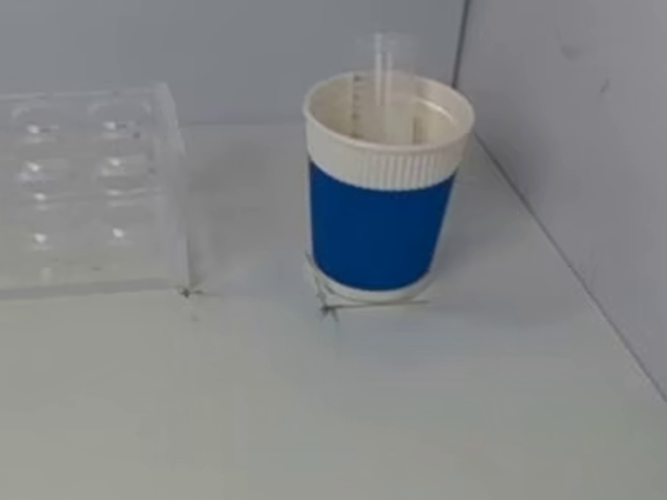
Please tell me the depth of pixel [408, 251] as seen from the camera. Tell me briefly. Depth: 20.2 in.
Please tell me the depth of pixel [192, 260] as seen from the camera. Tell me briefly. Depth: 21.6 in.
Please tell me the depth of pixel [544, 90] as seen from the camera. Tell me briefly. Depth: 23.0 in.
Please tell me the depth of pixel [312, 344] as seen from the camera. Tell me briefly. Depth: 19.6 in.
